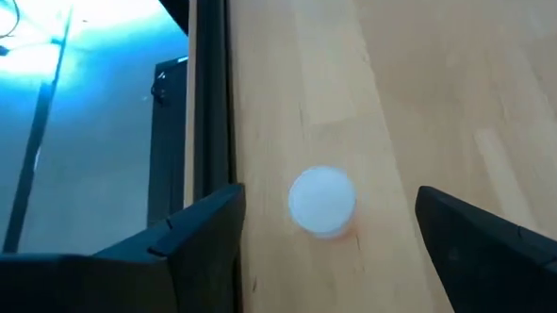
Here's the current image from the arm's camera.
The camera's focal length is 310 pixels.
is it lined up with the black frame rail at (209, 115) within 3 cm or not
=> no
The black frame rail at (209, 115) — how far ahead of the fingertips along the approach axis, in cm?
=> 9.3 cm
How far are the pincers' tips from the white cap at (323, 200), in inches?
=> 0.3 in
